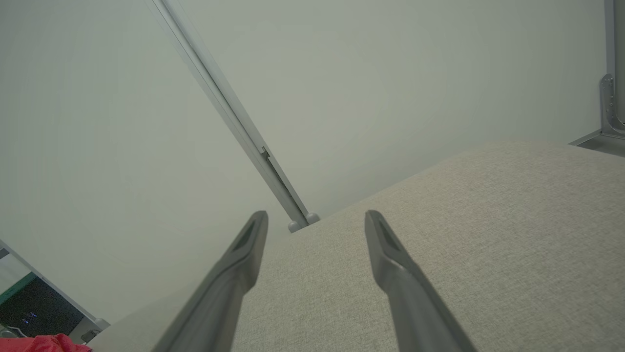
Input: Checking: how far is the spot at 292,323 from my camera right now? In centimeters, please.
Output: 27.0 centimeters.
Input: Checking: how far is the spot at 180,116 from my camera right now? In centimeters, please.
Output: 66.6 centimeters.
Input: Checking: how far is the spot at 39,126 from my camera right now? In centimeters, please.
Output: 67.2 centimeters.
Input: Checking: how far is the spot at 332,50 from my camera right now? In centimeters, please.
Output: 60.0 centimeters.
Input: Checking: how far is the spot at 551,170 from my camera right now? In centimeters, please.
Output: 27.9 centimeters.
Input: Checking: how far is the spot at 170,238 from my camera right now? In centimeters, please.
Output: 83.0 centimeters.
